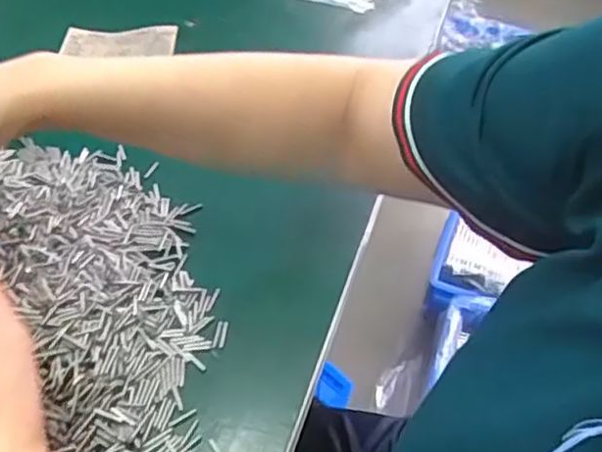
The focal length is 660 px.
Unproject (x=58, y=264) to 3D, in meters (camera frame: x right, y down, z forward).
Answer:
(-0.157, 0.024, 0.422)

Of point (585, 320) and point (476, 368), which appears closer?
point (585, 320)

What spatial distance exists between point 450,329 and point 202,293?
2.713 ft

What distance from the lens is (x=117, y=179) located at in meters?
0.494

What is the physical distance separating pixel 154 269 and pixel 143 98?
133 millimetres

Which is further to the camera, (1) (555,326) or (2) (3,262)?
(2) (3,262)

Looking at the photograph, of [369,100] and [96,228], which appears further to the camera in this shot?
[96,228]

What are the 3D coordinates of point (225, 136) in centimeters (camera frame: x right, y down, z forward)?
(-4.5, -5.2, 37.8)

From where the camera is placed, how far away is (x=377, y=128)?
0.376 meters

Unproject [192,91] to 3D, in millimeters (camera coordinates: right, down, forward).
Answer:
(-60, -74, 356)

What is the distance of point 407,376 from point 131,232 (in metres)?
0.831

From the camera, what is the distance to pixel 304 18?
66.8 cm

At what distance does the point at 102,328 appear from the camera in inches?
15.74

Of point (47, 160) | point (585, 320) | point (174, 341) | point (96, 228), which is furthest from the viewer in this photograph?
point (47, 160)

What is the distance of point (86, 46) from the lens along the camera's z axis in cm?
61.3

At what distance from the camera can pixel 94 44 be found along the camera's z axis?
2.013 ft

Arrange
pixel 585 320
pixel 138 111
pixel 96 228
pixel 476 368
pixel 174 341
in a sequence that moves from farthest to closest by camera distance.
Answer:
pixel 96 228, pixel 174 341, pixel 138 111, pixel 476 368, pixel 585 320

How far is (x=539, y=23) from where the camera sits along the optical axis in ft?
8.065

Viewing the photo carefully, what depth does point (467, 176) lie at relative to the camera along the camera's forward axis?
0.983 feet

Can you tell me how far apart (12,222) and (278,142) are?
20.5 cm

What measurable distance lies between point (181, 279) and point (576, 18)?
7.949 ft

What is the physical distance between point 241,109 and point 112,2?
73.1cm

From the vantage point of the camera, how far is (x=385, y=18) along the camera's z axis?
0.661 meters
